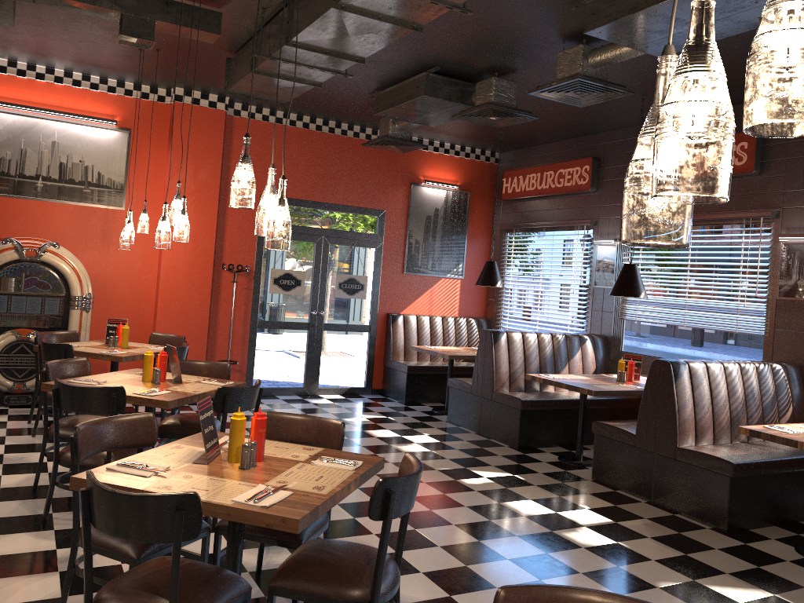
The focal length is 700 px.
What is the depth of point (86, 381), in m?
4.662
